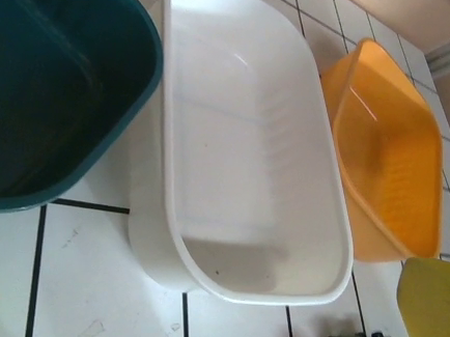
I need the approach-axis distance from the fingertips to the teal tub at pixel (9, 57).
roughly 18.1 centimeters
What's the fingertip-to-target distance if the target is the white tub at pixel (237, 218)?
roughly 23.6 centimeters
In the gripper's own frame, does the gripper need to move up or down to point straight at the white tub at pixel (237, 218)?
down
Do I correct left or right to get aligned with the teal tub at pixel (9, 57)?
left
